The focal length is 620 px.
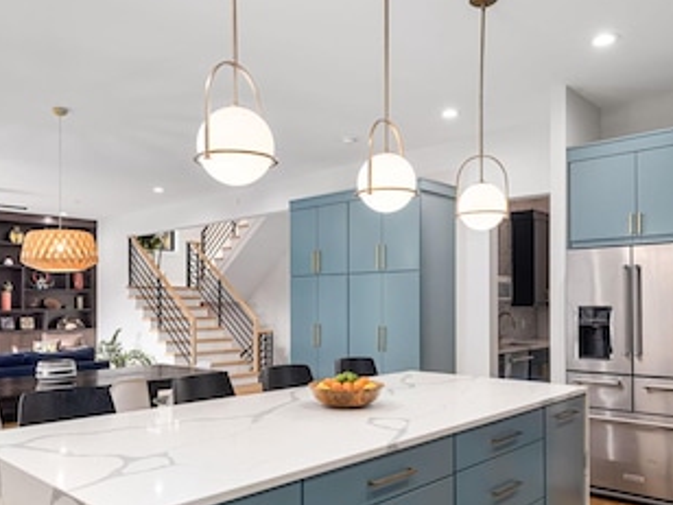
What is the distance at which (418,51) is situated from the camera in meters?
3.84

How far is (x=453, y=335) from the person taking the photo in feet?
17.8

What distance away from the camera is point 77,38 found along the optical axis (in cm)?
363

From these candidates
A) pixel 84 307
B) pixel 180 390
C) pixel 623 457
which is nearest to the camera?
pixel 180 390

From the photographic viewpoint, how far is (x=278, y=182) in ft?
24.2

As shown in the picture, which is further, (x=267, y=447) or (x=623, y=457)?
(x=623, y=457)

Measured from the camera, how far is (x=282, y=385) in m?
3.68

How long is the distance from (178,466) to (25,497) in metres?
0.39

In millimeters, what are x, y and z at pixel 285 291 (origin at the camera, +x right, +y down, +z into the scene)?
(-864, 696, 10328)

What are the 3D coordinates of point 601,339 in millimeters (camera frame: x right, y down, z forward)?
(1720, 580, 3977)

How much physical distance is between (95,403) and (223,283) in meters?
7.37

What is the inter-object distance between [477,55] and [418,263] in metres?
1.76

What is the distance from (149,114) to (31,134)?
4.30ft

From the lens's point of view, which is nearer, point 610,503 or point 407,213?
point 610,503

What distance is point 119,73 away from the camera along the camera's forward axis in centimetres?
416

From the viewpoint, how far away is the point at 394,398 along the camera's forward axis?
285cm

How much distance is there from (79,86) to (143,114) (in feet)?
2.27

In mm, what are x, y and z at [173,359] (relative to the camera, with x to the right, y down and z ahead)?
(-2489, 1664, 9342)

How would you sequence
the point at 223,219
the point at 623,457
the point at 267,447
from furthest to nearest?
the point at 223,219
the point at 623,457
the point at 267,447

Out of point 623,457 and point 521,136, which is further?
point 521,136

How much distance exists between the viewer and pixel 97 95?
4562 millimetres

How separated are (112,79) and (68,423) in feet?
9.01

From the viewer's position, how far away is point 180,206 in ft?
29.6
